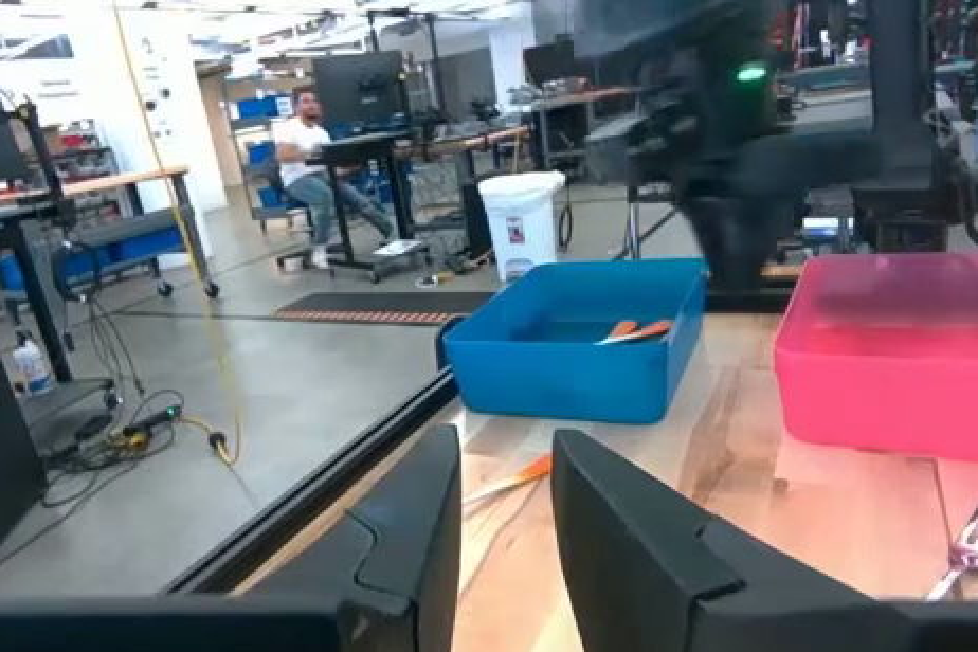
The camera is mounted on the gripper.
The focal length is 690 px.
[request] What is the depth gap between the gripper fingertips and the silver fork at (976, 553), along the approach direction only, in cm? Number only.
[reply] 18.4
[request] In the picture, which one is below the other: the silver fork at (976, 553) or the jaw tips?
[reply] the silver fork at (976, 553)
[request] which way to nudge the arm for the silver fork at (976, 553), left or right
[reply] right
